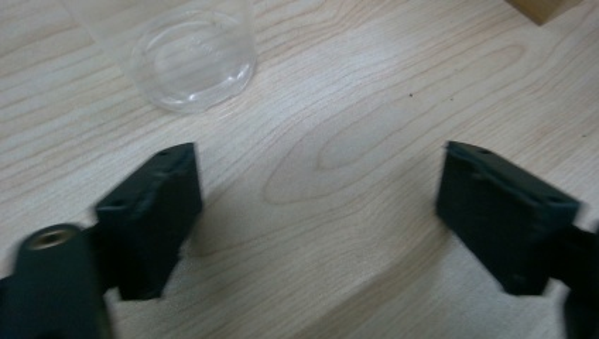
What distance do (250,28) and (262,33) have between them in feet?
0.046

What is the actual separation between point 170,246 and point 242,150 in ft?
0.152

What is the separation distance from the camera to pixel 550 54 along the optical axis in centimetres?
12.8

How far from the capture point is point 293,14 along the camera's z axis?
0.444 ft

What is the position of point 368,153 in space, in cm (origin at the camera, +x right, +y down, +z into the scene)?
(2.4, -0.6, 10.9)

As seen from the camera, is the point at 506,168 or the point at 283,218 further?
the point at 283,218

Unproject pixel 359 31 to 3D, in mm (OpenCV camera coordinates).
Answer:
(26, -59, 131)

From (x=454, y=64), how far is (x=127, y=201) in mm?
127

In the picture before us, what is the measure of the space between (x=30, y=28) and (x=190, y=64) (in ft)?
0.277

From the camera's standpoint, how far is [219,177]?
10.5 centimetres

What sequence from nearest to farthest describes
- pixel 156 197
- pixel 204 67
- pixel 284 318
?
pixel 156 197 → pixel 284 318 → pixel 204 67

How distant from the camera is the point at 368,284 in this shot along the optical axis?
0.300 ft

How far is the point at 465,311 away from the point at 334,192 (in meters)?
0.052

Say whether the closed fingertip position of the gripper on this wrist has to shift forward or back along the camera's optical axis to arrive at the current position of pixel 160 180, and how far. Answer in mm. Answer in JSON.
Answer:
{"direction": "back", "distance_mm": 37}

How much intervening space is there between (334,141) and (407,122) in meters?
0.029

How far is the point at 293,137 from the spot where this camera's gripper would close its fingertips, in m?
0.011

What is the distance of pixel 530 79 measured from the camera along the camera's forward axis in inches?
4.83

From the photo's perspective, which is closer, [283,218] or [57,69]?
[283,218]

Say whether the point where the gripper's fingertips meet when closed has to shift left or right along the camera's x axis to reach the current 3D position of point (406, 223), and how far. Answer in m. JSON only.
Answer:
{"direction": "right", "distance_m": 0.030}

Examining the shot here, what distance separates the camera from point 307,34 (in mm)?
131

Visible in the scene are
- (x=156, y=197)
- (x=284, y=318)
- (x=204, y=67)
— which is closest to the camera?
(x=156, y=197)

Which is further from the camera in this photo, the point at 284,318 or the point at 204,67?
the point at 204,67

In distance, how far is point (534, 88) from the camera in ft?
0.397

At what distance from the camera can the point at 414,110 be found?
116 mm

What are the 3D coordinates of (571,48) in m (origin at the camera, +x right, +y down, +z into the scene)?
(0.115, -0.051, 0.129)

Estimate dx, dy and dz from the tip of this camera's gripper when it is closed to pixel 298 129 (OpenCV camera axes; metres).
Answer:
(-0.005, -0.010, 0.005)

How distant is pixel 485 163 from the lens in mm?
75
